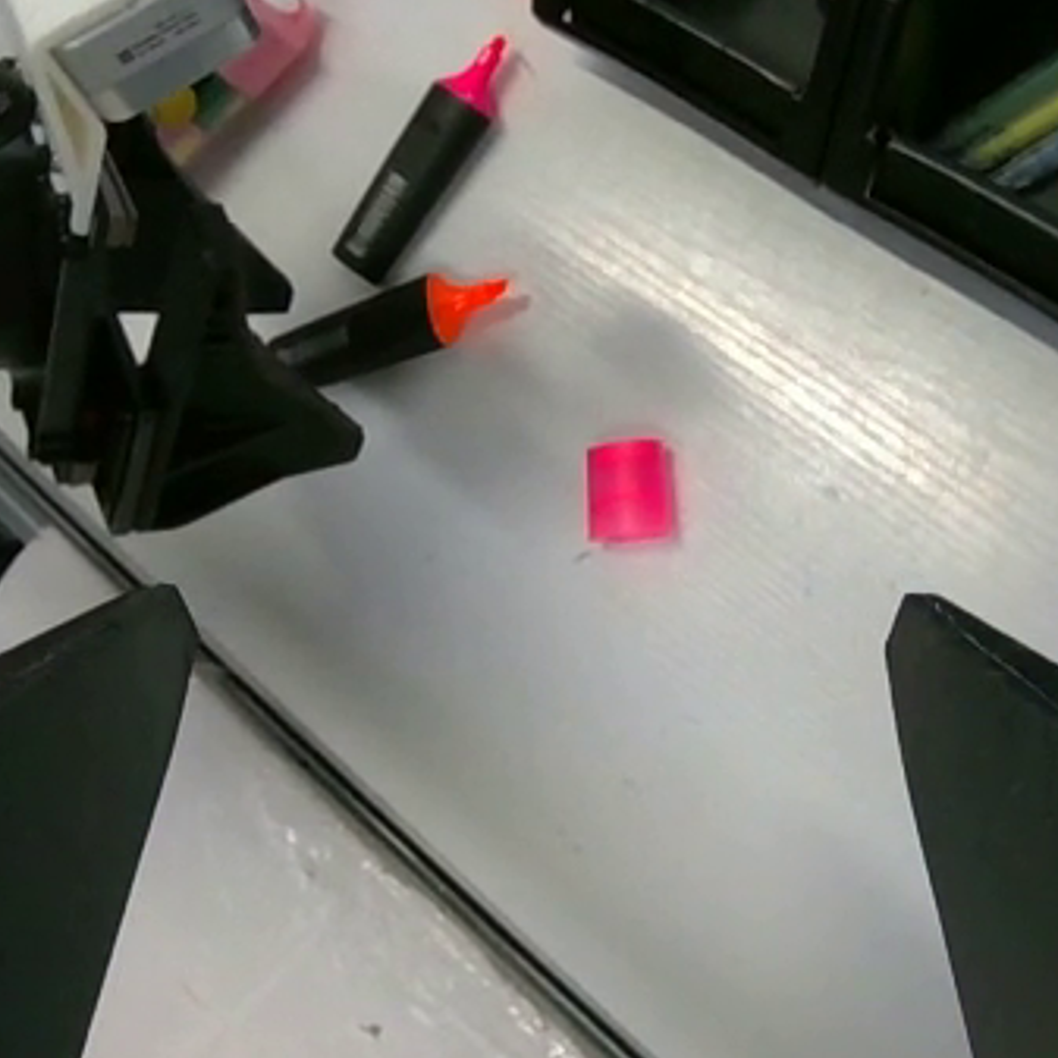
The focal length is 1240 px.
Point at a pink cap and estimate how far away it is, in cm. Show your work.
Location: (632, 497)
Edges: (632, 441), (632, 541)
Size in the image = 541 - 441 = 100 px
Actual size ≈ 3.2 cm
Distance from the camera = focal length × actual size / size in the image = 1240 × 3.2 / 100 = 39.7 cm
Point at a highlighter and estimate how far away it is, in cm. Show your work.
Location: (450, 120)
Edges: (358, 271), (501, 42)
Size in the image = √((501 - 358)² + (271 - 42)²) = 270 px
Actual size ≈ 9.6 cm
Distance from the camera = focal length × actual size / size in the image = 1240 × 9.6 / 270 = 44.1 cm
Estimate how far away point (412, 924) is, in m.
0.408
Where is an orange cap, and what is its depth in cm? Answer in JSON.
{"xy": [450, 302], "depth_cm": 42.6}
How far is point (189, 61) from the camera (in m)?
0.267
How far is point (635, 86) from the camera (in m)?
0.424
